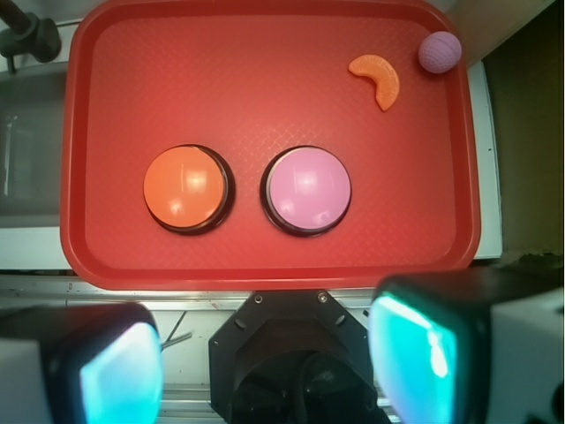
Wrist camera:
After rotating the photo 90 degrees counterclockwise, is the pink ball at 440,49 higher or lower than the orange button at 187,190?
Higher
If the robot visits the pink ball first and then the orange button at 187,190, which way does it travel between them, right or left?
Left
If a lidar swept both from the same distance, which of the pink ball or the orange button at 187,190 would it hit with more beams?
The orange button
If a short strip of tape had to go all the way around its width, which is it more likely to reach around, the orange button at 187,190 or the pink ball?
The pink ball
